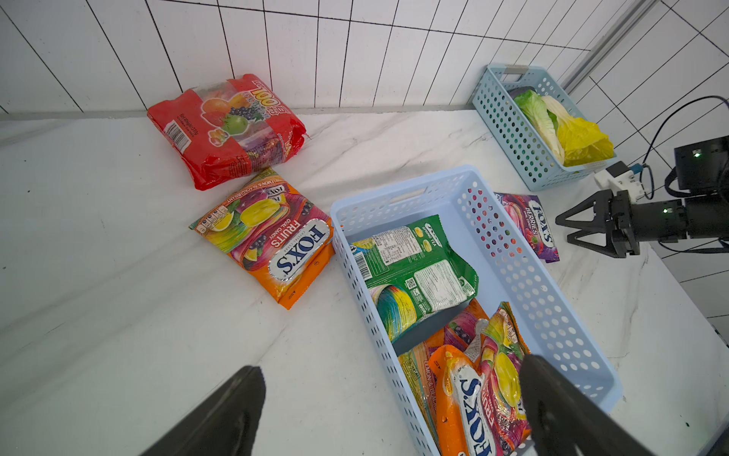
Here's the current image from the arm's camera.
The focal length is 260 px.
Q: Suppose someone nudged the marble closer to the gripper. In the camera's view, would it shift right or left?
A: right
Q: If you stood in front of the camera, facing it, which way, left or right, would you turn your head to look straight at the marble?
A: right
